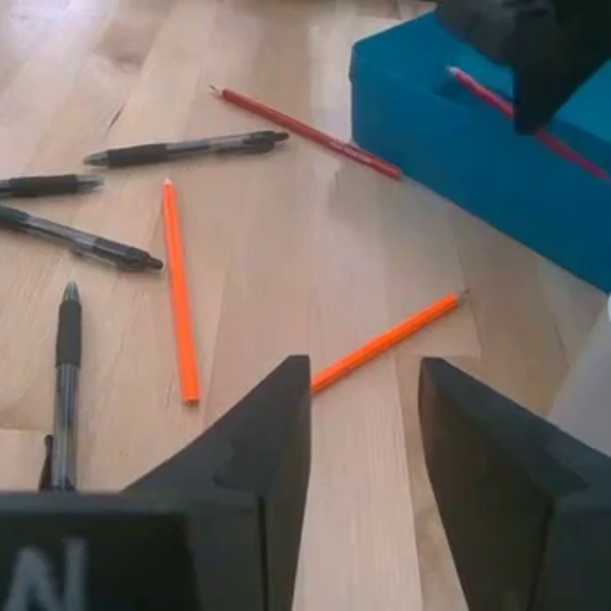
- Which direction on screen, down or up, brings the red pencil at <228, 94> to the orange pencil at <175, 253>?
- Down.
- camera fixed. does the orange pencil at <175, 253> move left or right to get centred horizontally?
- Right.
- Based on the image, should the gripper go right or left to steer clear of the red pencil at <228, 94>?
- Right.
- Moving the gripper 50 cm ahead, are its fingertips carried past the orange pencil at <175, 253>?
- Yes.
